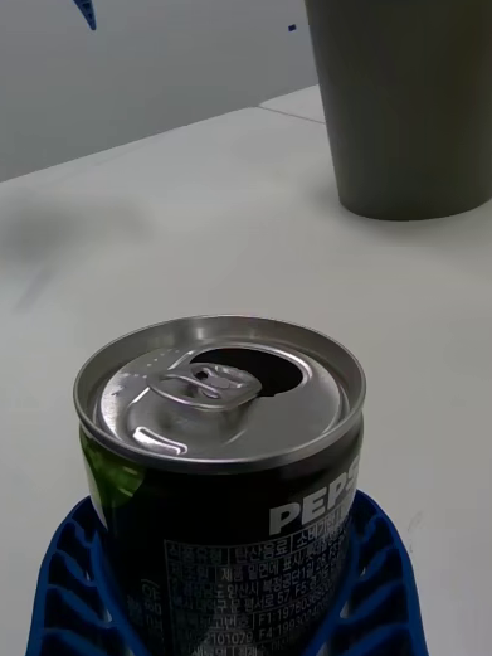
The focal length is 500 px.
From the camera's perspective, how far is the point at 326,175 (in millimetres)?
592

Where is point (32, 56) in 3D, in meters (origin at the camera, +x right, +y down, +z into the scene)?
(-0.481, -0.613, 1.085)

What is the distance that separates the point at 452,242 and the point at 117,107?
1.031 m

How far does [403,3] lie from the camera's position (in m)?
0.356

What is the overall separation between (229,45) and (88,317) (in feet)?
3.465

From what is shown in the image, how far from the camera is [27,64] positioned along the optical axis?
1090 millimetres

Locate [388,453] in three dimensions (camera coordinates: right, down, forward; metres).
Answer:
(0.072, 0.064, 0.254)

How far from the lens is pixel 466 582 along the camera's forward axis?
197mm

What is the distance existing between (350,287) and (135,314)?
0.567 ft

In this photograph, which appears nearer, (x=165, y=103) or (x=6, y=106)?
(x=6, y=106)

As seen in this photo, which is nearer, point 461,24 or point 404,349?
point 404,349

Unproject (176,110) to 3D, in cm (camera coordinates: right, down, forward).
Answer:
(-17.5, -54.9, 124.0)

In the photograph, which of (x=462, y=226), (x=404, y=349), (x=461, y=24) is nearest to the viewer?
(x=404, y=349)

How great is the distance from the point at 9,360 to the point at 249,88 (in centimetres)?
112.0

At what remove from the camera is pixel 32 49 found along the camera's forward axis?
107.9cm

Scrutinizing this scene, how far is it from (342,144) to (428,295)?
0.176 m

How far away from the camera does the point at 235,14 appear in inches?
46.52

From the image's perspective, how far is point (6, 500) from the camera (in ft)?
0.858

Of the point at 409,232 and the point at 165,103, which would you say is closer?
the point at 409,232

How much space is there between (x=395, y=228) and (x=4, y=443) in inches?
14.34

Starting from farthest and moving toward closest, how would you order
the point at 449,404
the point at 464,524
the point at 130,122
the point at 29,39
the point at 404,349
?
the point at 130,122
the point at 29,39
the point at 404,349
the point at 449,404
the point at 464,524

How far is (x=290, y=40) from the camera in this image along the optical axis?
125.2 centimetres

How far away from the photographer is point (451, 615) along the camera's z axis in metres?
0.187
